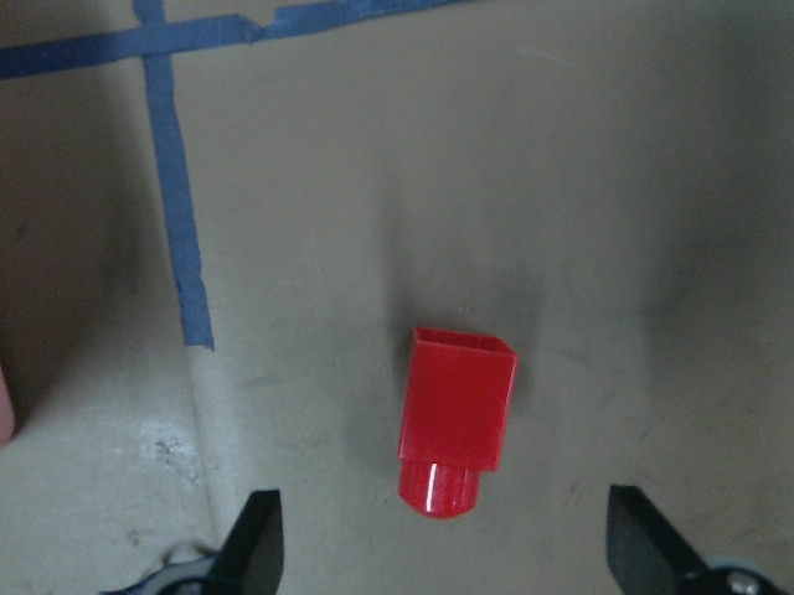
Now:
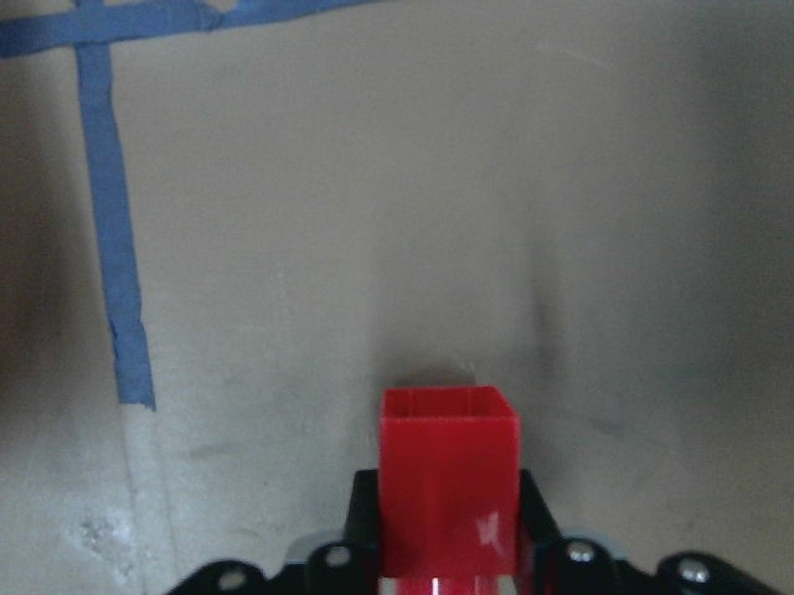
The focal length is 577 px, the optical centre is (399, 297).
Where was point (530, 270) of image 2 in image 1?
[513, 232]
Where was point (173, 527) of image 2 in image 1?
[230, 444]
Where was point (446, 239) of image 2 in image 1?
[445, 208]
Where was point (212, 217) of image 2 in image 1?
[257, 194]
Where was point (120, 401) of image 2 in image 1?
[186, 343]
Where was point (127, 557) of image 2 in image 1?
[193, 468]
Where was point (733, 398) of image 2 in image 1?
[679, 333]
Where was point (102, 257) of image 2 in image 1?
[169, 227]
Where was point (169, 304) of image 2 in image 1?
[224, 264]
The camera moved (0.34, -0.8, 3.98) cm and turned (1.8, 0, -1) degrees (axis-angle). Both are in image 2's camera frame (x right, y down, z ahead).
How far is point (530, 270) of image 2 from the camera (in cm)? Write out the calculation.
Match in image 1: (513, 232)
Lens distortion: small
Corrected for the turn = (513, 232) rotated by (-1.8, 0, 1) degrees = (514, 252)
Shift in y = 252 − 270 = -18 px
Pixels from centre = 252 − 297 = -45 px
Depth = (focal length × move down − pixels from centre × move ahead) / shift = (577 × (-0.8) − (-45) × 3.98) / (-18) = (-461.6 − (-179.1)) / (-18) = -282.5 / (-18) = 15.7 cm
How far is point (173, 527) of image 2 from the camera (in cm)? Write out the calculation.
Match in image 1: (230, 444)
Lens distortion: small
Corrected for the turn = (230, 444) rotated by (-1.8, 0, 1) degrees = (226, 460)
Shift in y = 460 − 527 = -67 px
Pixels from centre = 460 − 297 = 163 px
Depth = (focal length × move down − pixels from centre × move ahead) / shift = (577 × (-0.8) − 163 × 3.98) / (-67) = (-461.6 − 648.74) / (-67) = -1110.34 / (-67) = 16.6 cm
